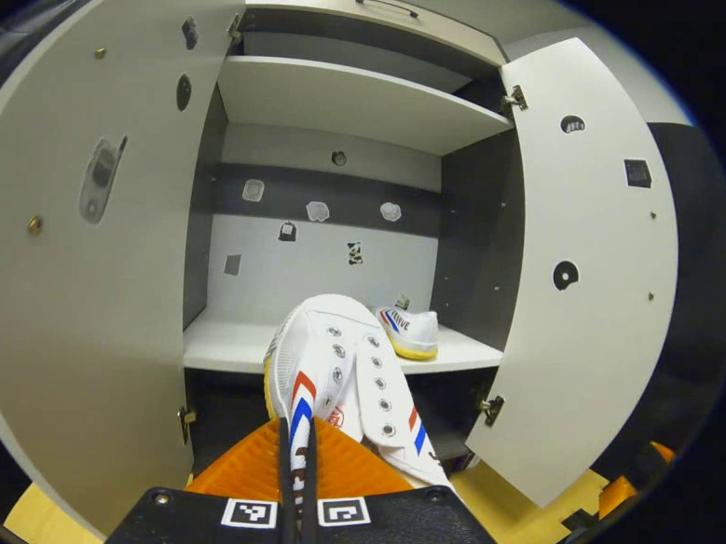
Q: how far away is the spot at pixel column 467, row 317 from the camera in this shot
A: 0.522m.
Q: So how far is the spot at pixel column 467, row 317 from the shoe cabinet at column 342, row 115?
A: 0.472m.
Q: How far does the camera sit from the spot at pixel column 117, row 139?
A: 0.097m.
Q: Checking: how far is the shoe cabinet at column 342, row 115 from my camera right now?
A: 0.482m.
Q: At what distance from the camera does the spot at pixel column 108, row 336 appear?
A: 0.112m.
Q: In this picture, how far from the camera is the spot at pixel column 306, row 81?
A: 0.365m.
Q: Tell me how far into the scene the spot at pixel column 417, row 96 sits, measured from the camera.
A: 0.391m.
